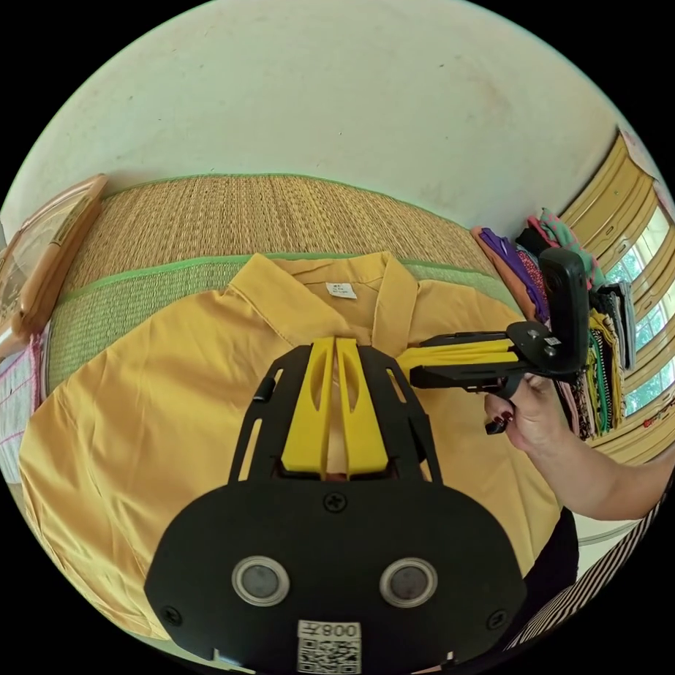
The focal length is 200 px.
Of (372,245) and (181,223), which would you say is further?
(372,245)

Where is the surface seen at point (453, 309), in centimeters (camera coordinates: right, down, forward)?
(22.2, -5.5, 35.7)

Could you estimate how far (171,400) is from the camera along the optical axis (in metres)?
0.15

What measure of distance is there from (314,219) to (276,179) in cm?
18.8

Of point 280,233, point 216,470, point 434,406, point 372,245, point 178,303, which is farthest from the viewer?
point 372,245

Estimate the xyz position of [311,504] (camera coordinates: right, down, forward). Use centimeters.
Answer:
(-0.7, 4.5, 4.4)

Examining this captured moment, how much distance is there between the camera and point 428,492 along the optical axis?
0.149ft

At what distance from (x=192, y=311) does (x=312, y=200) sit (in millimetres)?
362

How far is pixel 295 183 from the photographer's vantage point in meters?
0.41

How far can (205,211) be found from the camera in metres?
0.28

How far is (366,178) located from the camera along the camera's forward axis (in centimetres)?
50.0

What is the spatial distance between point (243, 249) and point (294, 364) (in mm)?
259

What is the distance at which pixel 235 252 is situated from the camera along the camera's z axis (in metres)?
0.27

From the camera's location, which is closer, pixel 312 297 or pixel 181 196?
pixel 312 297

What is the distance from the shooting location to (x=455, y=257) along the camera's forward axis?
1.755ft

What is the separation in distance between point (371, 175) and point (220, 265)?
530 millimetres

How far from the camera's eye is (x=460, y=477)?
8.50 inches

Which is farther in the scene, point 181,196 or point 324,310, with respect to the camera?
point 181,196

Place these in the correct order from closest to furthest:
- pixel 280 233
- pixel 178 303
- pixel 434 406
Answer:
1. pixel 178 303
2. pixel 434 406
3. pixel 280 233

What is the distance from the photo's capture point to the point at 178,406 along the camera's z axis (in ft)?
0.50

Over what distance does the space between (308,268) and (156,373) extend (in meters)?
0.23

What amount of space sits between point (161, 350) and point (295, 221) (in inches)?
12.19

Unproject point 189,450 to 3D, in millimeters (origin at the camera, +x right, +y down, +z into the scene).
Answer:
(-135, 101, 139)
